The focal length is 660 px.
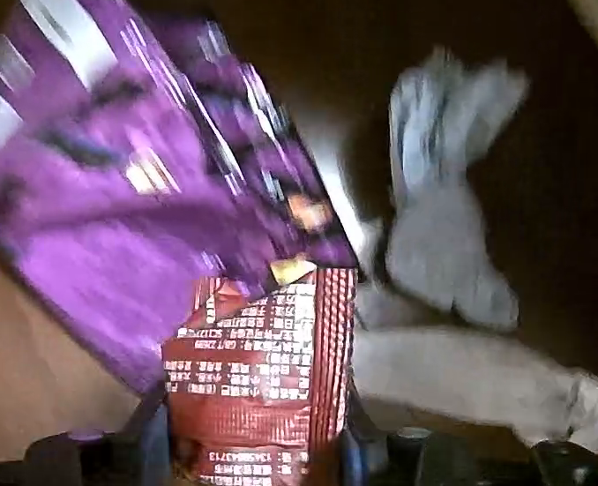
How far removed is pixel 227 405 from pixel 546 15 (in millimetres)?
304

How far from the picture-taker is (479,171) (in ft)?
1.02

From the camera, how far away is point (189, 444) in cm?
11.0

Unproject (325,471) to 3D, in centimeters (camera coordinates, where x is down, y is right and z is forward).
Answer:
(3.9, 0.5, 10.9)

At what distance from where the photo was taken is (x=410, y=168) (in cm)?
30.3

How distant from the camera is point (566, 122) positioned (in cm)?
32.1

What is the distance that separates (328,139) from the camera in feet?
0.98

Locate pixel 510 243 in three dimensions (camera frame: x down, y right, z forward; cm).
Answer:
(0.0, 10.3, 31.0)

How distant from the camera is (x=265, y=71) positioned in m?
0.30

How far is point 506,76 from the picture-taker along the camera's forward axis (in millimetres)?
317

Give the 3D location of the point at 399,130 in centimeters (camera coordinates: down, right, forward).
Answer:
(-5.3, 4.8, 30.5)

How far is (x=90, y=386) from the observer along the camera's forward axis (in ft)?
0.90

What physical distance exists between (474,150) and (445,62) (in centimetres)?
4.7

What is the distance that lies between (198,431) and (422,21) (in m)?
0.26

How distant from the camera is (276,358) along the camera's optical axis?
0.11 metres

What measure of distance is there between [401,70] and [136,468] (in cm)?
26.0
